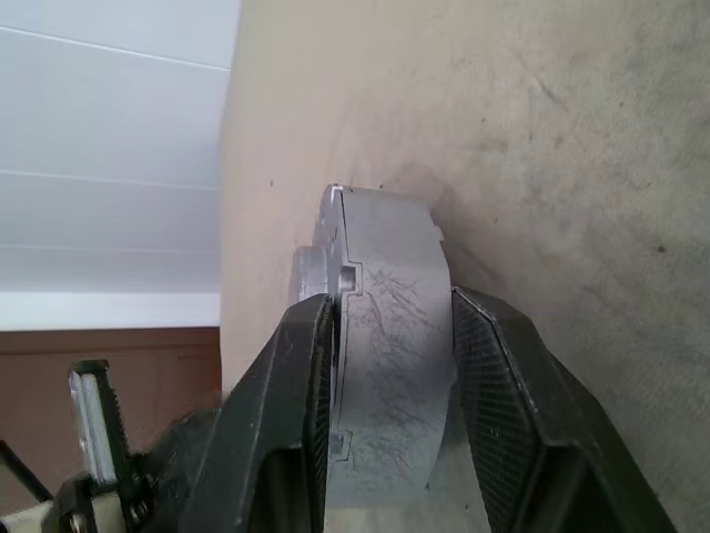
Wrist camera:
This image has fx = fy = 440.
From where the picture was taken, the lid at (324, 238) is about twelve centimetres away.
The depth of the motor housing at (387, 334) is nine centimetres.
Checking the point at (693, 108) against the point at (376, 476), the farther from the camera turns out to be the point at (376, 476).
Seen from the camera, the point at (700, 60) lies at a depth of seven centimetres.
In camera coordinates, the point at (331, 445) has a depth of ten centimetres.
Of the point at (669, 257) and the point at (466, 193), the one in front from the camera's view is the point at (669, 257).
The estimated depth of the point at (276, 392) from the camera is seven centimetres.
